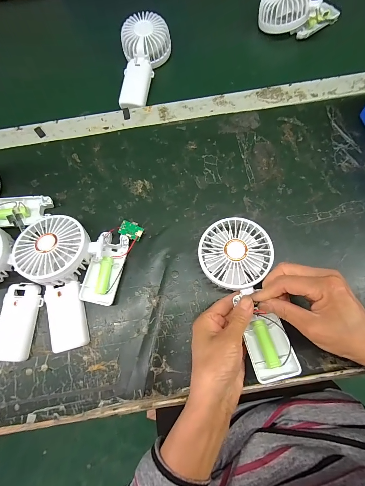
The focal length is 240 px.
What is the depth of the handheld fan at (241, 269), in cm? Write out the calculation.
Edges: (226, 217), (268, 383)
True size ≈ 19.6 cm
Size in the image = sqrt((268 - 226)^2 + (383 - 217)^2) = 171 px
Depth = focal length * true size / size in the image = 240 * 19.6 / 171 = 27.5 cm
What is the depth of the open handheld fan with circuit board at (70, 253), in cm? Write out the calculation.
Edges: (18, 237), (120, 277)
True size ≈ 14.2 cm
Size in the image = sqrt((120 - 18)^2 + (277 - 237)^2) = 110 px
Depth = focal length * true size / size in the image = 240 * 14.2 / 110 = 31.0 cm
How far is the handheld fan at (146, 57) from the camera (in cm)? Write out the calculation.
Edges: (146, 11), (144, 107)
True size ≈ 16.6 cm
Size in the image = sqrt((146 - 144)^2 + (107 - 11)^2) = 96 px
Depth = focal length * true size / size in the image = 240 * 16.6 / 96 = 41.5 cm
